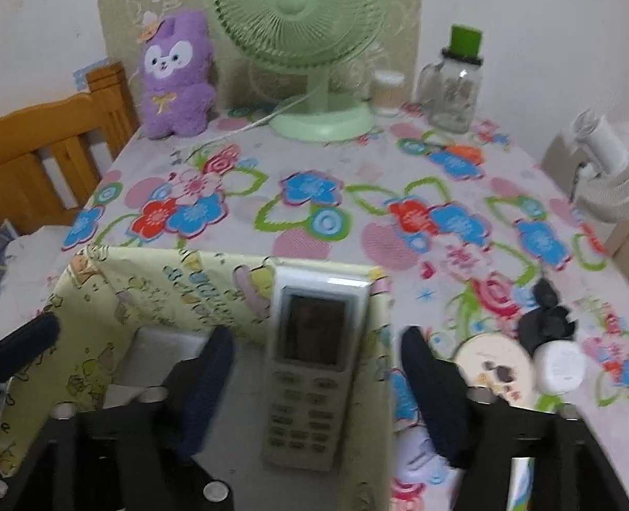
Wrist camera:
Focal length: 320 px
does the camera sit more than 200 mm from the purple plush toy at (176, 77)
yes
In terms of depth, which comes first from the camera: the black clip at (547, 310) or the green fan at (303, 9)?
the black clip
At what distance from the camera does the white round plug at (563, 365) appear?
185 mm
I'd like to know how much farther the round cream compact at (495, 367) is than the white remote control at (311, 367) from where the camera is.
57 mm
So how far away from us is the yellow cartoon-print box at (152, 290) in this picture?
186 mm
